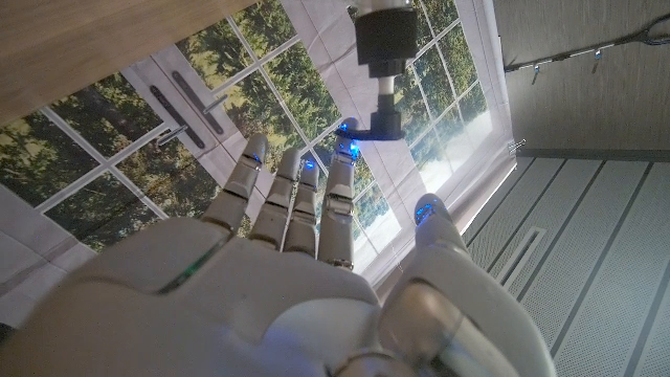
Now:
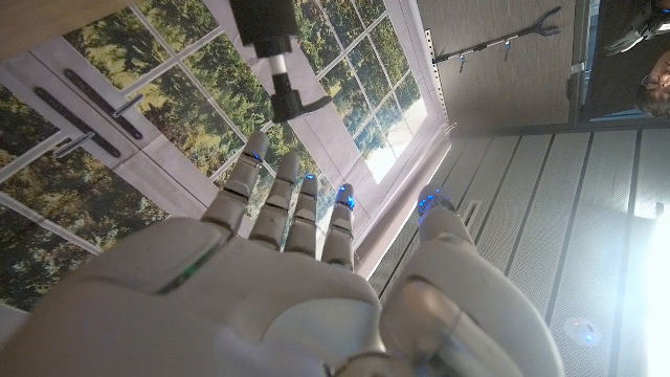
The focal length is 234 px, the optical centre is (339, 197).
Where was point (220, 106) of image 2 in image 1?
[289, 108]
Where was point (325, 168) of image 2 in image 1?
[378, 175]
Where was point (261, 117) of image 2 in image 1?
[324, 121]
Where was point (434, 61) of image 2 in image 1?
[504, 71]
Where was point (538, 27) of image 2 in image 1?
[643, 35]
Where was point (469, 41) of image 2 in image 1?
[548, 49]
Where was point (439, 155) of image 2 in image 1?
[501, 173]
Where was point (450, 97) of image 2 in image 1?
[518, 111]
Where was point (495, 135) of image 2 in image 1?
[570, 157]
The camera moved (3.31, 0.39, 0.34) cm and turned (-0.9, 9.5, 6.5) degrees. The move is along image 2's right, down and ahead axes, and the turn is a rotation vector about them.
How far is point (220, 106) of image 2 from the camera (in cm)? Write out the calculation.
In image 1: (289, 108)
Lens distortion: small, but non-square pixels can throw off triangulation
Depth by eye ≈ 50.4 cm
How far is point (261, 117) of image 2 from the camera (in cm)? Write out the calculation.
In image 1: (324, 121)
Lens distortion: small, but non-square pixels can throw off triangulation
Depth by eye ≈ 56.1 cm
